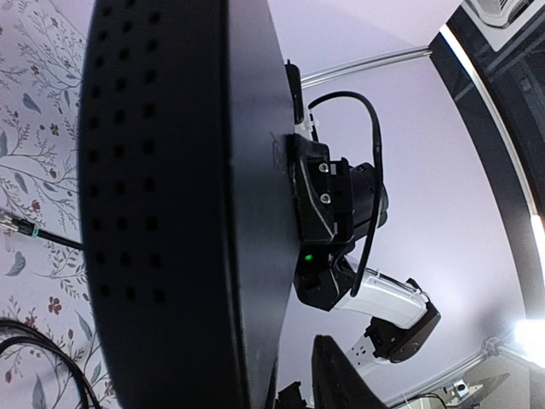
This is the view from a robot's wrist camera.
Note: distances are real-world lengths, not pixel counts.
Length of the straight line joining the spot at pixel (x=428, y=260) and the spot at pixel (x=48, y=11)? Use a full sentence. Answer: Going straight from the spot at pixel (x=428, y=260) to the spot at pixel (x=48, y=11) covers 1045 millimeters.
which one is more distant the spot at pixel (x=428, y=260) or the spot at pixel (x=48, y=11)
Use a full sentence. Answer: In terms of distance to the camera, between the spot at pixel (x=428, y=260) and the spot at pixel (x=48, y=11) the larger belongs to the spot at pixel (x=428, y=260).
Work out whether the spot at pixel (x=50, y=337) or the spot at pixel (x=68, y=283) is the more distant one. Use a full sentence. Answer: Between the spot at pixel (x=50, y=337) and the spot at pixel (x=68, y=283), the object deeper in the scene is the spot at pixel (x=68, y=283).
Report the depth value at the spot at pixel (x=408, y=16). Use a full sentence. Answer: The range from the camera to the spot at pixel (x=408, y=16) is 639 millimeters.
